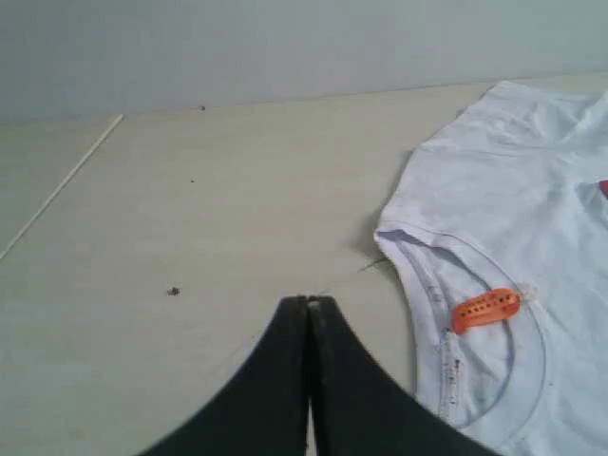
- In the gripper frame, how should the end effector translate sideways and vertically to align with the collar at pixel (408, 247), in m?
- In the end effector's frame, pointing the fingers straight at the collar at pixel (408, 247) calls for a shift of 0.088 m to the right and 0.098 m down.
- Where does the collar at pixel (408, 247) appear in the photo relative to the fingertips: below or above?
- In the photo, the collar at pixel (408, 247) is above the fingertips.
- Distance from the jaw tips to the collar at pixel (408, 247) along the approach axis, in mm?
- 256 mm from the fingertips.
